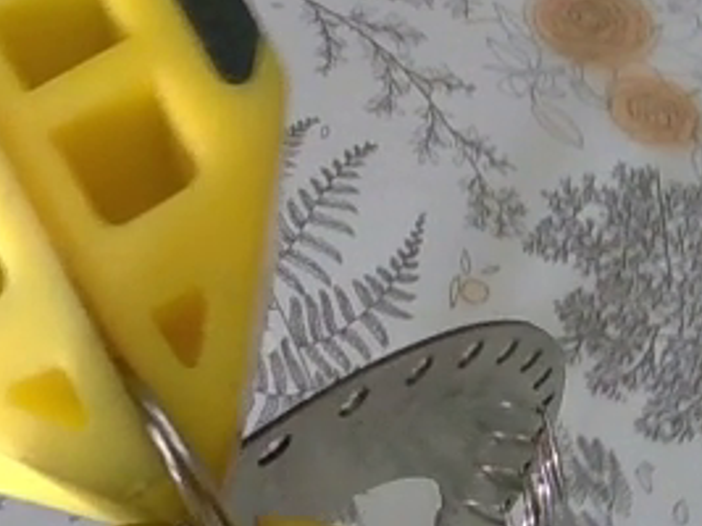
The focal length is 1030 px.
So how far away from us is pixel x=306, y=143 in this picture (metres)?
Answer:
0.310
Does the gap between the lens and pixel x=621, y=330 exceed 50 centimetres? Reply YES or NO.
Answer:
NO.
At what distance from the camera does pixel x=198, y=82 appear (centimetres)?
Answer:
8.7
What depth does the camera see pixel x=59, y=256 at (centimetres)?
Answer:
8.2
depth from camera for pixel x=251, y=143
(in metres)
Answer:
0.088
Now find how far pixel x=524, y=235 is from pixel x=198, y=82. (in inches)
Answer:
8.6
